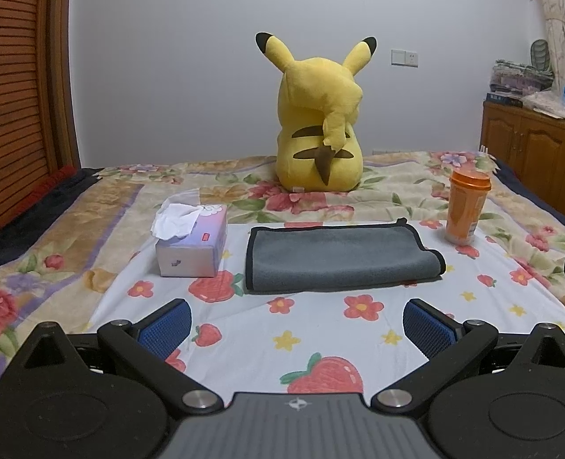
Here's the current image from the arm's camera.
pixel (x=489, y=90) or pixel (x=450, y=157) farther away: pixel (x=489, y=90)
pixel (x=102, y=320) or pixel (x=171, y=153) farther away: pixel (x=171, y=153)
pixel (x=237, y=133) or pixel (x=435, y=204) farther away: pixel (x=237, y=133)
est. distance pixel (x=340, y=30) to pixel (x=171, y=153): 1.17 meters
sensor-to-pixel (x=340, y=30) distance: 1.53 meters
